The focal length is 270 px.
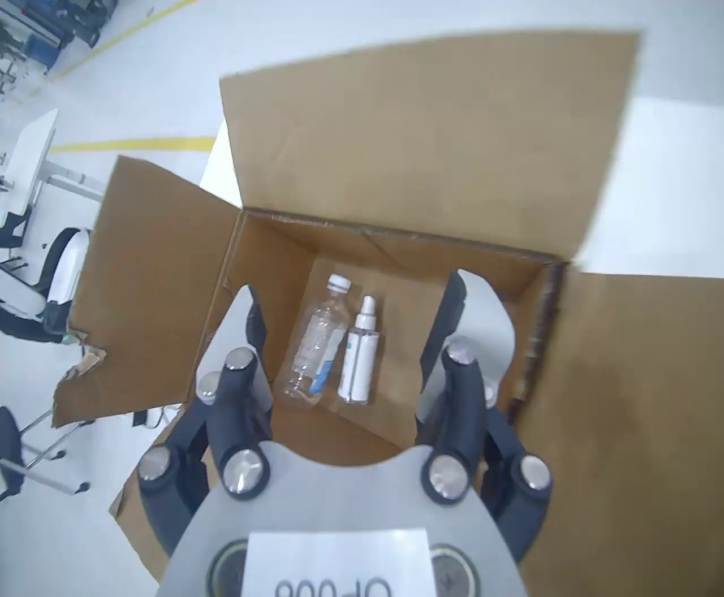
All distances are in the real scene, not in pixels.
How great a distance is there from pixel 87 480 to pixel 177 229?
2.412 metres

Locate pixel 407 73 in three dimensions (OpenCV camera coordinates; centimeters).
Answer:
(3.5, -13.8, 16.5)

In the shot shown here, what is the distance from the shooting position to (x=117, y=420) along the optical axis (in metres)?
1.561

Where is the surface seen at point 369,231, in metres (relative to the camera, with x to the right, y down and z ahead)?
(0.014, -0.050, 0.232)

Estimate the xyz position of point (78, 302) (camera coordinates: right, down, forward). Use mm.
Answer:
(-212, 10, 199)

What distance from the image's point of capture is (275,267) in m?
0.360

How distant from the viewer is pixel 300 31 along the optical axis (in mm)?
1444

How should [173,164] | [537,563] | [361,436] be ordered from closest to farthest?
1. [537,563]
2. [361,436]
3. [173,164]

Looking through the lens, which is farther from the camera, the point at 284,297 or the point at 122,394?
the point at 284,297

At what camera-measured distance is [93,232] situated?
19.9cm

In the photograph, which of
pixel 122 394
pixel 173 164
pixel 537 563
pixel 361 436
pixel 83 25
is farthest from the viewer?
pixel 83 25

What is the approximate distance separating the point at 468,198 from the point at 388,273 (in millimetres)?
209

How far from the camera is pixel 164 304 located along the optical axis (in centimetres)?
25.4

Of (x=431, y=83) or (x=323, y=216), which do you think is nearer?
(x=431, y=83)

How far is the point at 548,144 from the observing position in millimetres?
143

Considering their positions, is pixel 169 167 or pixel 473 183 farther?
pixel 169 167

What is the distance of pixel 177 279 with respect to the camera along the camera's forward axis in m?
0.259

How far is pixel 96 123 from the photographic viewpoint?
2429 millimetres

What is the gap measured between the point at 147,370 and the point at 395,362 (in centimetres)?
27.3

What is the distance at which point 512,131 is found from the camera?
150 millimetres

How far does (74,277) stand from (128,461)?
43.50 inches

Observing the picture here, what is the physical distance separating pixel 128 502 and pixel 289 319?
26.4 cm

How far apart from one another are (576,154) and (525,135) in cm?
2.9
